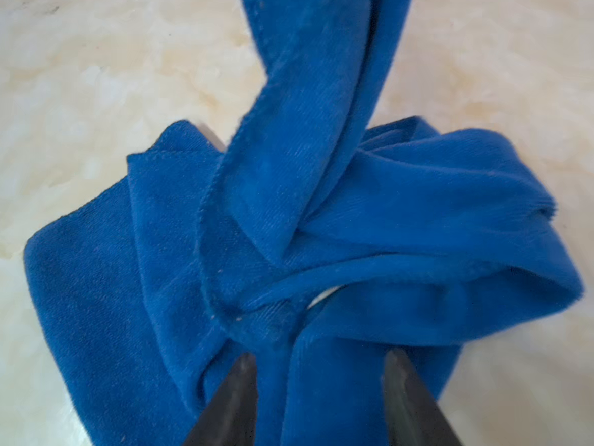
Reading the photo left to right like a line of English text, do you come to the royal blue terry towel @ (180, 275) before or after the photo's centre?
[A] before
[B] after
A
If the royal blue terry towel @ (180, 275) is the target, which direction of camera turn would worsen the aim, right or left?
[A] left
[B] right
B
